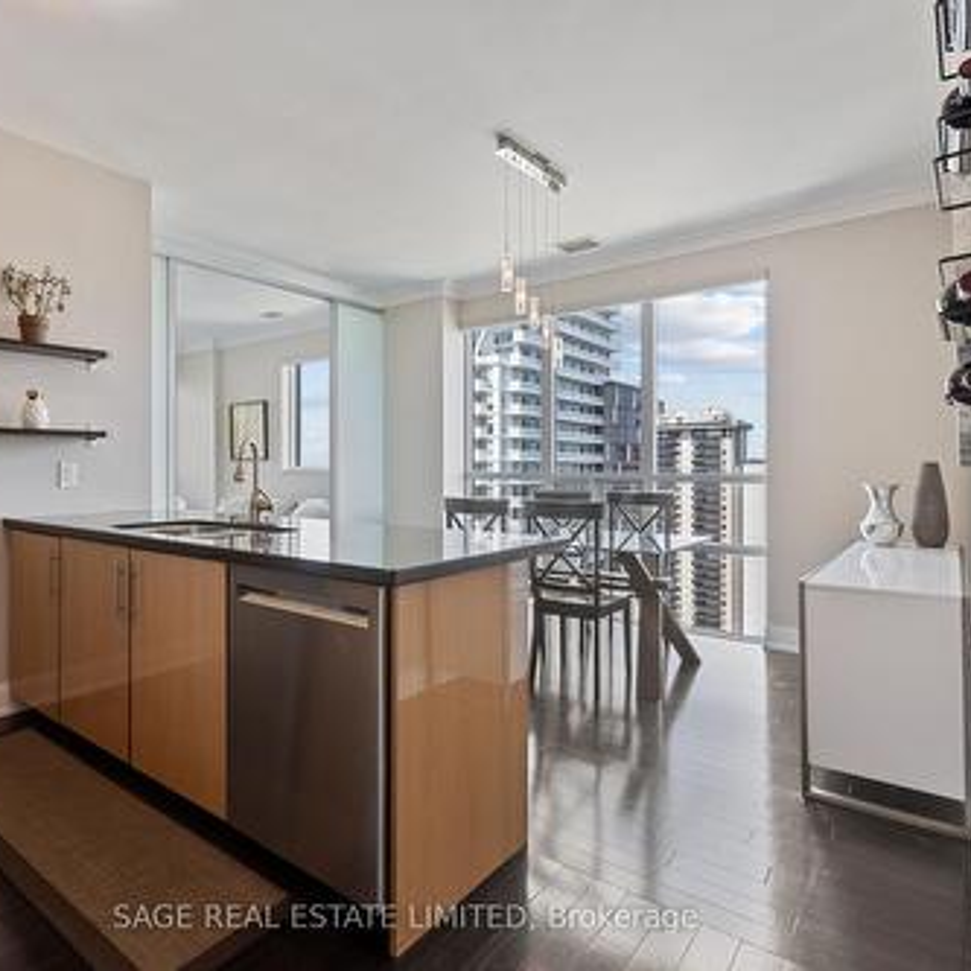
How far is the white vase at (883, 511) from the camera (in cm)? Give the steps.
Opposite edges: (881, 482), (881, 545)
Real size ≈ 32.3 cm
Apparent size = 545 - 482 = 63 px
Focal length ≈ 680 px
Distance from the camera = focal length × real size / apparent size = 680 × 32.3 / 63 = 348.6 cm
